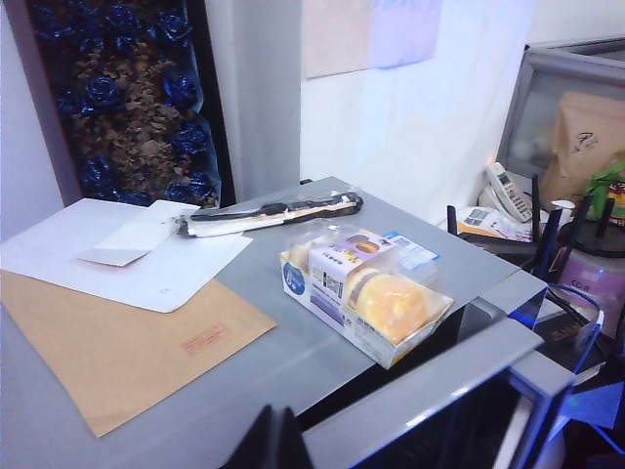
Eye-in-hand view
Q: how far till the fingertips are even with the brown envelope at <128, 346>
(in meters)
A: Roughly 0.182 m.
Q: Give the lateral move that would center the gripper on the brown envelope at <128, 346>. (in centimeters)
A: Estimate: 13.5 cm to the left.
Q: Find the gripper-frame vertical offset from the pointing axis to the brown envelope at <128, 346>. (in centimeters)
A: It's 15.2 cm down in the gripper's frame.
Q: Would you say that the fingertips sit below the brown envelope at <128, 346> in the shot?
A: Yes.
